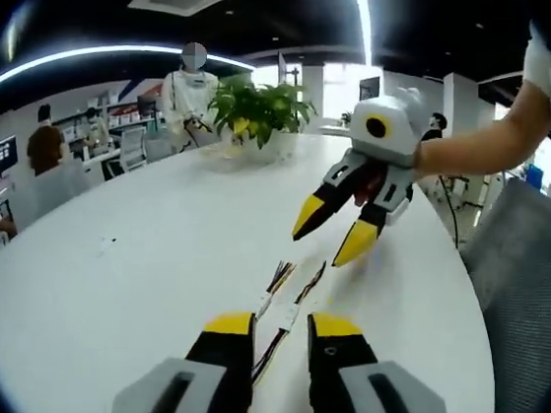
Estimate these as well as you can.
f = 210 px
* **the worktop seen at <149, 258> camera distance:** 0.27 metres
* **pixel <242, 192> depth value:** 0.49 metres
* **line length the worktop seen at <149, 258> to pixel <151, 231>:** 0.09 metres
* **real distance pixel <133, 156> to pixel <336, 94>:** 4.74 metres
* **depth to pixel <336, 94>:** 4.65 metres
